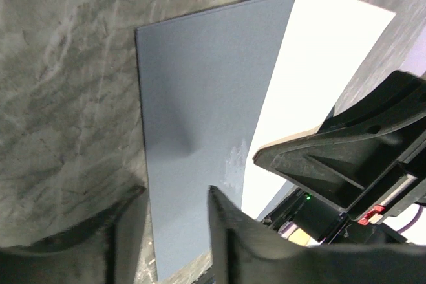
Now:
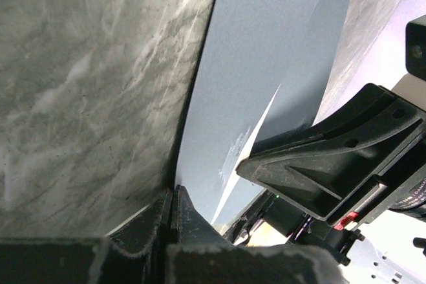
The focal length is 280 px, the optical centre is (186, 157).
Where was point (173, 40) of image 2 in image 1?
[92, 26]
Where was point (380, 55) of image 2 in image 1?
out of view
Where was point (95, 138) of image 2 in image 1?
[18, 130]
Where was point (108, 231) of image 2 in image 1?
[68, 225]
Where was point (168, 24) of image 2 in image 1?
[78, 8]
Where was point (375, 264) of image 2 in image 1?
hidden
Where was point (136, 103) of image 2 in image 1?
[62, 94]
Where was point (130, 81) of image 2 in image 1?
[45, 71]
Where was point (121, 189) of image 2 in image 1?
[74, 183]
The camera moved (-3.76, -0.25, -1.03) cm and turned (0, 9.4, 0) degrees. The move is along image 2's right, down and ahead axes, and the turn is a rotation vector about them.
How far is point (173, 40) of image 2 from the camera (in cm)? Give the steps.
Match in image 1: (92, 26)
Lens distortion: small
With the camera's turn undone = (92, 26) rotated by (0, -9.4, 0) degrees = (37, 16)
Parallax in x = 37 - 173 = -136 px
Pixels from centre = 37 - 186 = -149 px
Depth = (focal length · move right - pixels from centre · move ahead) / parallax = (280 · (-3.76) - (-149) · (-1.03)) / (-136) = (-1052.8 - 153.47) / (-136) = -1206.27 / (-136) = 8.9 cm
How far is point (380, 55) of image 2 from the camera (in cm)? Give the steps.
Match in image 1: out of view, so can't triangulate
Depth by eye ≈ 53.1 cm
